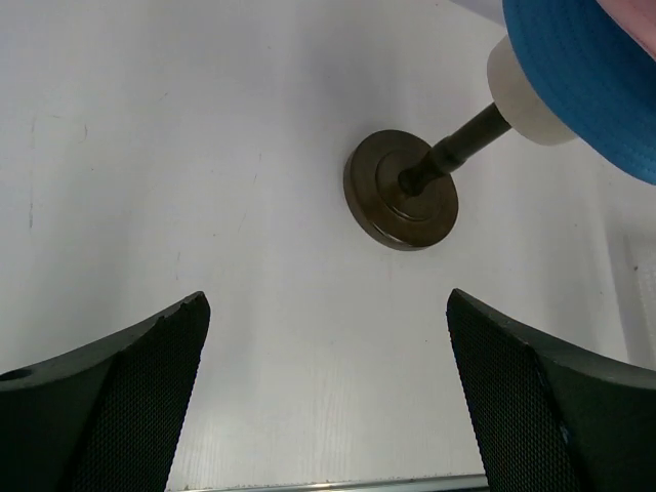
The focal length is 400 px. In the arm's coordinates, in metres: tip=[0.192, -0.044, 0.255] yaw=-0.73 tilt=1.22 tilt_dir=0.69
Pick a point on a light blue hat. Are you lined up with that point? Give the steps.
Light blue hat: at (584, 72)
Going straight down, the gripper lands at: (229, 346)
Error right in the image ≈ 0.128 m
Error up in the image ≈ 0.115 m
Image right, in the arm's axes = (cos(yaw), sin(yaw)) = (cos(-0.73), sin(-0.73)) = (0.745, -0.667)
Image up, in the arm's axes = (-sin(yaw), cos(yaw)) = (0.667, 0.745)
Move = error right × image right + error up × image up = 0.128 × (0.745, -0.667) + 0.115 × (0.667, 0.745) = (0.172, 0.000) m
New position = tip + move = (0.192, -0.044) + (0.172, 0.000) = (0.364, -0.044) m
Length of the move = √(0.172² + 0.000²) = 0.172 m
Lined up (within 0.02 m)? 0.172 ≥ 0.02, so no
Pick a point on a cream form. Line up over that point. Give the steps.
Cream form: at (523, 97)
Going straight down, the gripper lands at: (229, 346)
Error right in the image ≈ 0.147 m
Error up in the image ≈ 0.145 m
Image right, in the arm's axes = (cos(yaw), sin(yaw)) = (cos(-0.73), sin(-0.73)) = (0.745, -0.667)
Image up, in the arm's axes = (-sin(yaw), cos(yaw)) = (0.667, 0.745)
Move = error right × image right + error up × image up = 0.147 × (0.745, -0.667) + 0.145 × (0.667, 0.745) = (0.206, 0.010) m
New position = tip + move = (0.192, -0.044) + (0.206, 0.010) = (0.398, -0.034) m
Length of the move = √(0.206² + 0.010²) = 0.206 m
Lined up already (within 0.02 m)? 0.206 ≥ 0.02, so no
